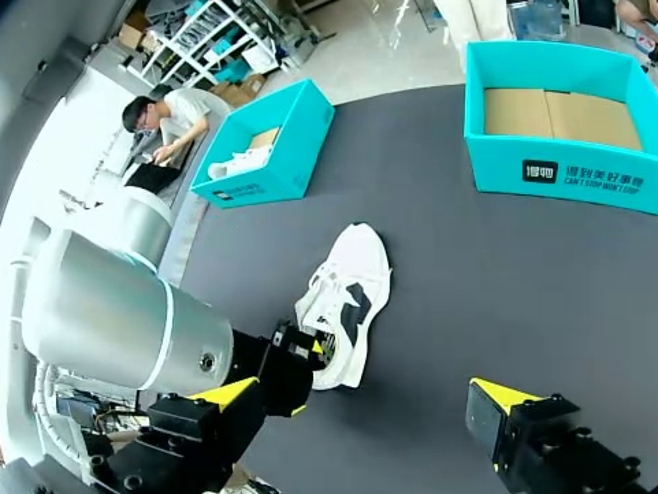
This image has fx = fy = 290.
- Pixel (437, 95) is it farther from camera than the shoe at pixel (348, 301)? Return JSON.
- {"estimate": true}
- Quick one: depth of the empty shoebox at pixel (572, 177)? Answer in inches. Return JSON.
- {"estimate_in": 12.1}
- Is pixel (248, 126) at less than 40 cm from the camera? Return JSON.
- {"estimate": false}
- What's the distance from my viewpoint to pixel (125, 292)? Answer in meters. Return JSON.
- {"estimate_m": 0.172}
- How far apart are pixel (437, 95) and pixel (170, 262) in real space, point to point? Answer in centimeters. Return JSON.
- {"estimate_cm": 106.6}
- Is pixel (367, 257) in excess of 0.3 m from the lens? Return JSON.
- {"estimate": true}
